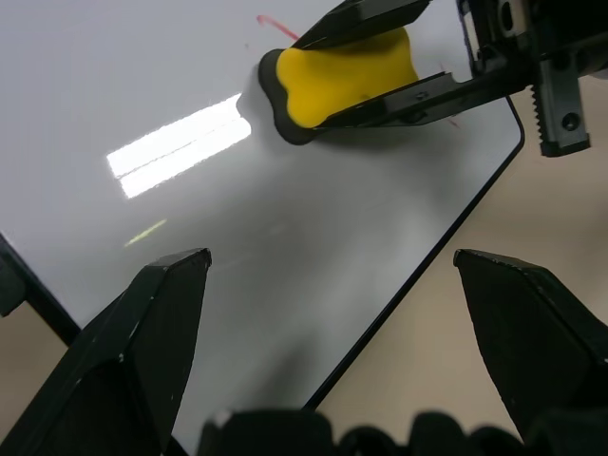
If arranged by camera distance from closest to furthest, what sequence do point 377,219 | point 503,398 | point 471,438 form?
1. point 471,438
2. point 503,398
3. point 377,219

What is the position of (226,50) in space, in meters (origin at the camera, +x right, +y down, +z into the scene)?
(-0.031, -0.072, 0.150)

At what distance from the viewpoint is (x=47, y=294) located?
10.5cm

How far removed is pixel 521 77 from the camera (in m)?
0.133

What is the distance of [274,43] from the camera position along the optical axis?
0.164 metres

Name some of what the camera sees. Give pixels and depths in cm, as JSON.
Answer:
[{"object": "drawings", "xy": [275, 24], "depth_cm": 16.5}]

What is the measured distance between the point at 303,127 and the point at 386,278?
0.083 m

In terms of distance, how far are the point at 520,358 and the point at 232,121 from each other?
4.93 inches

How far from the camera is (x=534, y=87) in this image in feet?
0.422

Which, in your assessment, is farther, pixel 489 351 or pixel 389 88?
pixel 389 88

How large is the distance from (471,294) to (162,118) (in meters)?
0.116

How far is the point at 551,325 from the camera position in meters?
0.067

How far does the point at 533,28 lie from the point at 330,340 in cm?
13.7

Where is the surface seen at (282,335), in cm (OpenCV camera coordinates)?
(-0.9, 4.3, 15.1)

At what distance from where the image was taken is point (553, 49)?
11.8 centimetres

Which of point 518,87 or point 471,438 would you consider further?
point 518,87

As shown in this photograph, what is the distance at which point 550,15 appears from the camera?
117 mm

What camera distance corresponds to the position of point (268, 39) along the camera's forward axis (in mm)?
163
